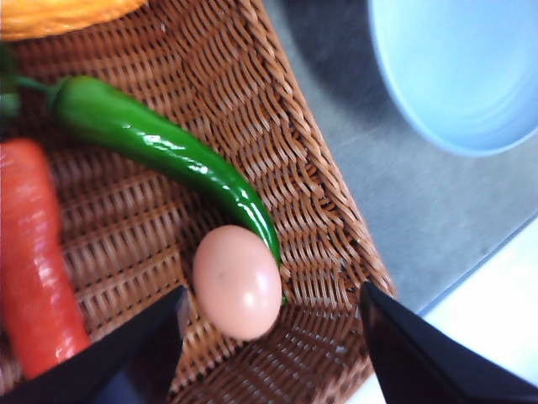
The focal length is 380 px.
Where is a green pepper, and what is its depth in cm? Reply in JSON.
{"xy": [168, 147], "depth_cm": 19.2}
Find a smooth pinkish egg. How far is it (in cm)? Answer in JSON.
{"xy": [237, 283], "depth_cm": 18.4}
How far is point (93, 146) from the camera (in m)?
0.190
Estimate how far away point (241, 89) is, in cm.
22.1
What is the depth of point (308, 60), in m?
0.293
